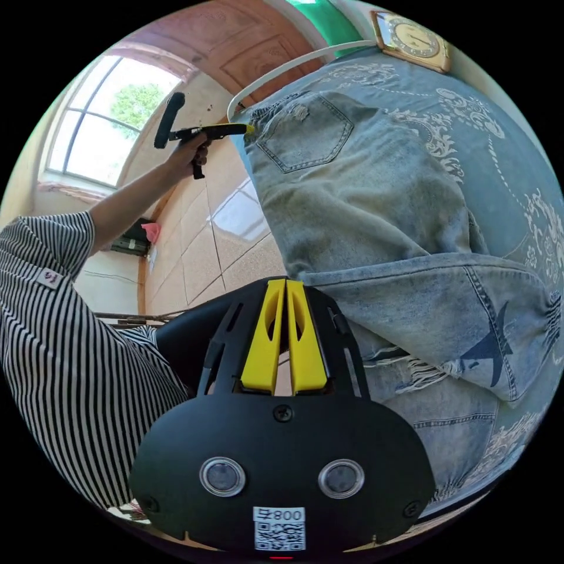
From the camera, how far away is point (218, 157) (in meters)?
1.654

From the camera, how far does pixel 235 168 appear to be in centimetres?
142.6

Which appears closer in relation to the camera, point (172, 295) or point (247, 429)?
point (247, 429)

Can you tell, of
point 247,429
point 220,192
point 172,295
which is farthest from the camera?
point 172,295

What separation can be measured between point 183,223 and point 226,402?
7.746 ft

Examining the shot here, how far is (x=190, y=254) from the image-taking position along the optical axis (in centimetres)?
164.9

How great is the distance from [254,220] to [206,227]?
668mm

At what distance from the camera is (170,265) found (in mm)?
1920

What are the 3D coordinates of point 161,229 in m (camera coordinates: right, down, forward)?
(-2.054, -1.023, 2.312)

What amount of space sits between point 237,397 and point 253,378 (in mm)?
13

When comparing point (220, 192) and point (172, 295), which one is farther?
point (172, 295)

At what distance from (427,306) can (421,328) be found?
1.19 inches

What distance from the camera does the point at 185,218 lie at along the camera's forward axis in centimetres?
182.7

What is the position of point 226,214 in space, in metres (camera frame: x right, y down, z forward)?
(-0.495, -0.689, 1.393)

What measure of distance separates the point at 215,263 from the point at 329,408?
1488mm

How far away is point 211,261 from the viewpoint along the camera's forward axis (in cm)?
142.5

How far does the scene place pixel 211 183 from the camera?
1618mm

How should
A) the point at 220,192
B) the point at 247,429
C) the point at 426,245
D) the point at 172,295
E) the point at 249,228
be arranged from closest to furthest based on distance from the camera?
the point at 247,429
the point at 426,245
the point at 249,228
the point at 220,192
the point at 172,295

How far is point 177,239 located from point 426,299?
241.7 centimetres

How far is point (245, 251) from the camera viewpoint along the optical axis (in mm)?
1208

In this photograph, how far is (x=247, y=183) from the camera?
1.295 metres

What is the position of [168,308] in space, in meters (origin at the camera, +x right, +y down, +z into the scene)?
(-1.450, 0.261, 1.860)

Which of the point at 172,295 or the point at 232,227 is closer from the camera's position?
the point at 232,227
